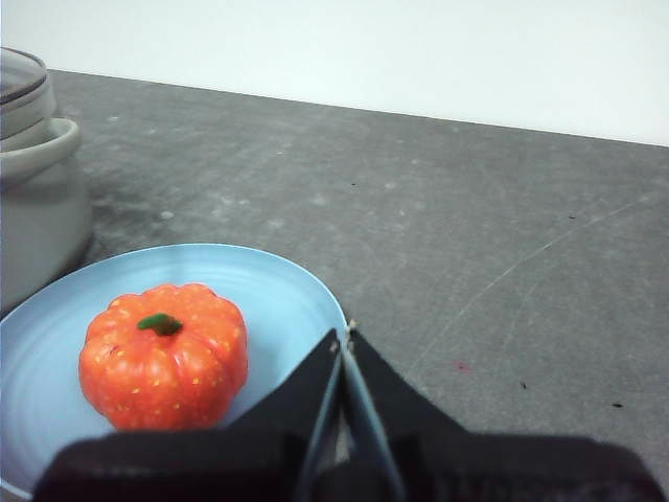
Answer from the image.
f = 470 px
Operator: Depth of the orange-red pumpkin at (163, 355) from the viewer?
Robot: 8.5 inches, roughly.
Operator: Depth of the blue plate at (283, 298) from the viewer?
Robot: 12.9 inches, roughly.
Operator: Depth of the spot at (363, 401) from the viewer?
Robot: 3.6 inches, roughly.
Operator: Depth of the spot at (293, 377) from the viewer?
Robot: 3.8 inches, roughly.
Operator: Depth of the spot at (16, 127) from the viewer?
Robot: 10.4 inches, roughly.
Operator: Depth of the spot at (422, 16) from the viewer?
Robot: 26.5 inches, roughly.
